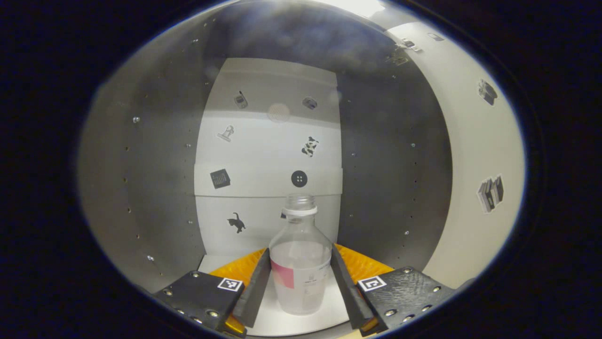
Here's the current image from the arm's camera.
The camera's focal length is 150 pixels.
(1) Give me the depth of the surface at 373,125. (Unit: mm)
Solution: 288mm, roughly.
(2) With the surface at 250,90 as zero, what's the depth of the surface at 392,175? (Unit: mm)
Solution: -81mm, approximately.
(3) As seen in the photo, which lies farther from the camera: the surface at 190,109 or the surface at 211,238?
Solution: The more distant is the surface at 211,238.
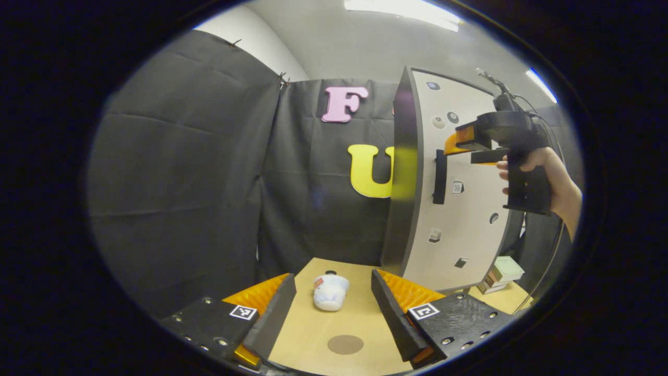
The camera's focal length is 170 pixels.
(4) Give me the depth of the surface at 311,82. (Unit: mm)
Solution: 989mm, roughly.
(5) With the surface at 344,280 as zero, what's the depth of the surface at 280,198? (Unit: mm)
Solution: 388mm, approximately.
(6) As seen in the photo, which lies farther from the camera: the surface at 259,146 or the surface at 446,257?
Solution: The more distant is the surface at 259,146.
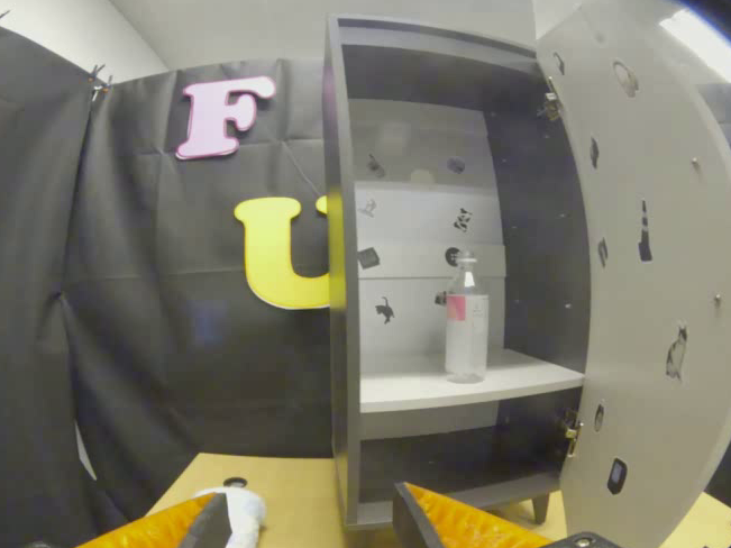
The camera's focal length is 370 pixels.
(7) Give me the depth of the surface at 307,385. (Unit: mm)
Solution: 851mm, roughly.
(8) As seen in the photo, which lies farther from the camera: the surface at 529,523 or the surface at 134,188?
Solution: The more distant is the surface at 134,188.
